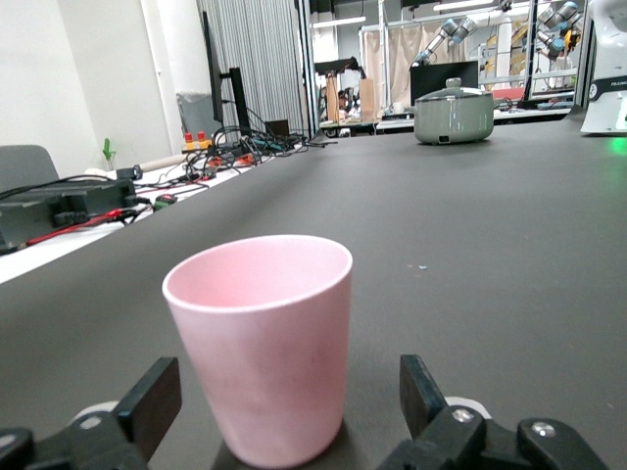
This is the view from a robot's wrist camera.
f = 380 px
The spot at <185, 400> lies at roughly 20.4 centimetres from the camera.
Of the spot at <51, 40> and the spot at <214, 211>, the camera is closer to the spot at <214, 211>.
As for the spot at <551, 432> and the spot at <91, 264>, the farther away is the spot at <91, 264>.
